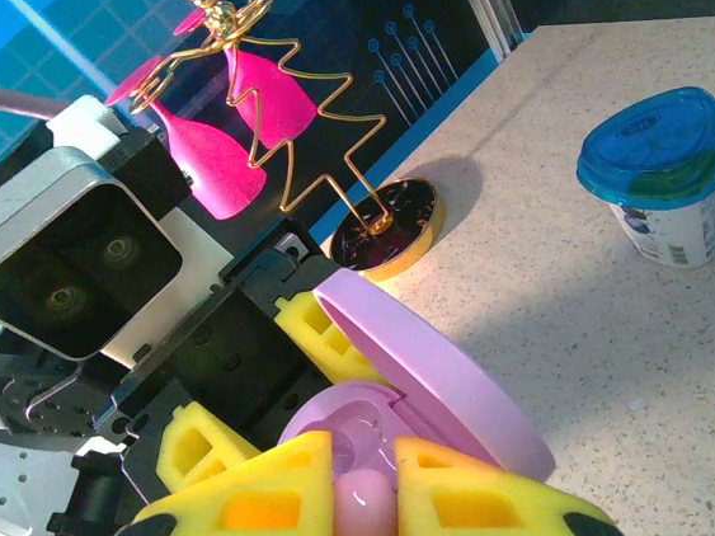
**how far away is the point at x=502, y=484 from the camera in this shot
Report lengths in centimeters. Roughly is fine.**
7

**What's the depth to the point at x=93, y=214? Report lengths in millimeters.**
120

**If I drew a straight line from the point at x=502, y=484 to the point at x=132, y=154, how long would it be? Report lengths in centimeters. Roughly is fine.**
12

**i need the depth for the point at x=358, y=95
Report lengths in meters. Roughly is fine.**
0.73

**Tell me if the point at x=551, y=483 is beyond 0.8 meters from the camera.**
no

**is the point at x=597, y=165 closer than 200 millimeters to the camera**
no

